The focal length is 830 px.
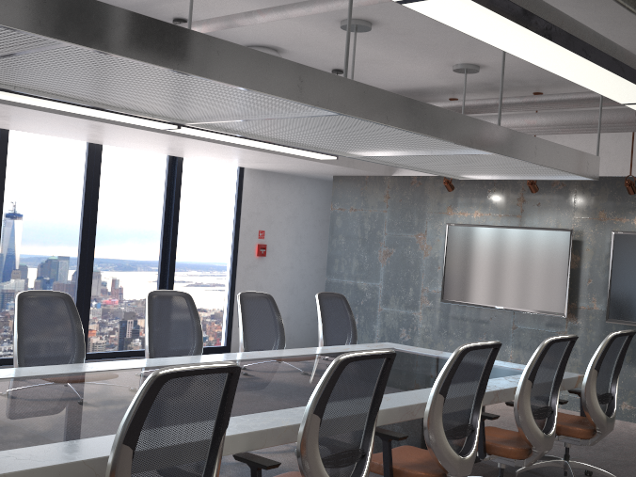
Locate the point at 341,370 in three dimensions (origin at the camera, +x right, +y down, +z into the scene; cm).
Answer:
(10, 55, 350)

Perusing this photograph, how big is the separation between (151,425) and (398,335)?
7.80 meters

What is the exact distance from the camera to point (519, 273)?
366 inches

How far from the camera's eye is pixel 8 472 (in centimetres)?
286

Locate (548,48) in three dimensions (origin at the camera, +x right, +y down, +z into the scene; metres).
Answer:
(0.93, -0.76, 3.32)

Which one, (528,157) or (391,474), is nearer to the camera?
(391,474)

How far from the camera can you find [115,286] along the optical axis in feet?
32.9

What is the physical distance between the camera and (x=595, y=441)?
5.77 meters

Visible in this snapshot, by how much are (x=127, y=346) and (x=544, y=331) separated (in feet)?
16.2

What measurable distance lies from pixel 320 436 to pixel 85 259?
6.64 m

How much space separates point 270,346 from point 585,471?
2.63 meters

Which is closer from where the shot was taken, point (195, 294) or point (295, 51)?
point (295, 51)

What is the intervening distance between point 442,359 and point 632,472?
1698 mm

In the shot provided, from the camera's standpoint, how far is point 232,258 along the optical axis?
11.3 metres

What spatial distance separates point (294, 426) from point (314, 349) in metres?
2.80

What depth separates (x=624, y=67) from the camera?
384cm

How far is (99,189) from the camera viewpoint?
9775 mm

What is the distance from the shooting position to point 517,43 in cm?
329

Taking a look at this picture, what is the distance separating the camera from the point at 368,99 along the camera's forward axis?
4554 mm

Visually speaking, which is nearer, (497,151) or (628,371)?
(497,151)

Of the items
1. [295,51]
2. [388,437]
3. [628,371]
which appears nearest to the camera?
[388,437]

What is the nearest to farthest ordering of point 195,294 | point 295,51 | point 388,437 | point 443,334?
point 388,437, point 295,51, point 443,334, point 195,294

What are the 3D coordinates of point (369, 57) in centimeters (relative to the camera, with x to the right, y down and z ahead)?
(48, -167, 771)
